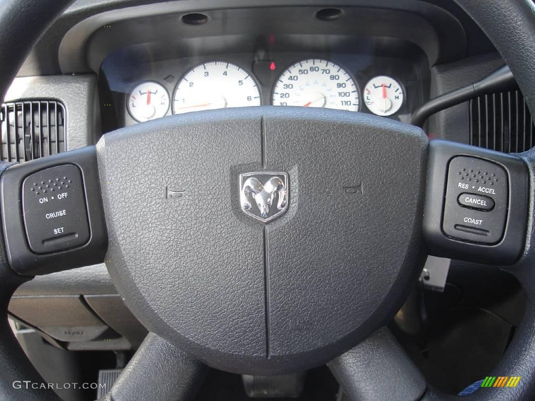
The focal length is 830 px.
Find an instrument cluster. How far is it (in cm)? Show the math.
Pixel: (283, 92)
Edge pixels: (129, 94), (400, 86)
Apparent span = sqrt((400 - 129)**2 + (94 - 86)**2) = 271 px
True span ~ 31.2 cm
Depth = focal length * true span / apparent span = 830 * 31.2 / 271 = 95.6 cm
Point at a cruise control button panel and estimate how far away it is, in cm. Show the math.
Pixel: (55, 209)
Edge pixels: (55, 166), (55, 250)
Apparent span = 250 - 166 = 84 px
True span ~ 5.8 cm
Depth = focal length * true span / apparent span = 830 * 5.8 / 84 = 57.3 cm
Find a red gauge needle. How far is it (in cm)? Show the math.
Pixel: (195, 106)
Edge pixels: (176, 108), (210, 104)
Apparent span = sqrt((210 - 176)**2 + (108 - 104)**2) = 34 px
True span ~ 3.9 cm
Depth = focal length * true span / apparent span = 830 * 3.9 / 34 = 95.2 cm
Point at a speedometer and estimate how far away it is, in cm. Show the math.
Pixel: (316, 86)
Edge pixels: (275, 84), (358, 89)
Apparent span = sqrt((358 - 275)**2 + (89 - 84)**2) = 83 px
True span ~ 9.5 cm
Depth = focal length * true span / apparent span = 830 * 9.5 / 83 = 95.0 cm
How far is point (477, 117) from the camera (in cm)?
84.7
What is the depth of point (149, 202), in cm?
56.3
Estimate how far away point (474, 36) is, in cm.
83.8
